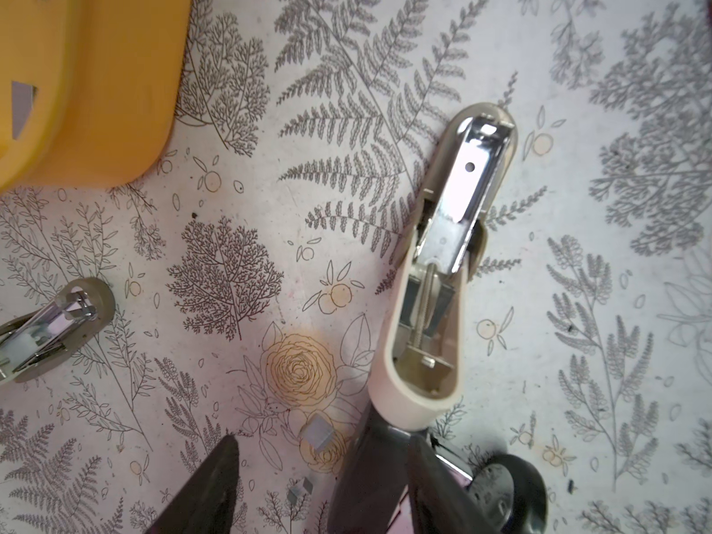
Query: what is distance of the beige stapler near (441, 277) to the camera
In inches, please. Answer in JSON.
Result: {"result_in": 4.6}
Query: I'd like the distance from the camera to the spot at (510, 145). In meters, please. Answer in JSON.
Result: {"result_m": 0.125}
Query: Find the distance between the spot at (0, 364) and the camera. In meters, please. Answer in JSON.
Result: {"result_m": 0.134}
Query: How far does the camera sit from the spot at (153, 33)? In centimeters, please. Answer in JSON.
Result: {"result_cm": 10.7}
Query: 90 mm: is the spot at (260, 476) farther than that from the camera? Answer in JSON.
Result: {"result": true}
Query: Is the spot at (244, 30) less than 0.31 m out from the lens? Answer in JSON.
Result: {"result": true}
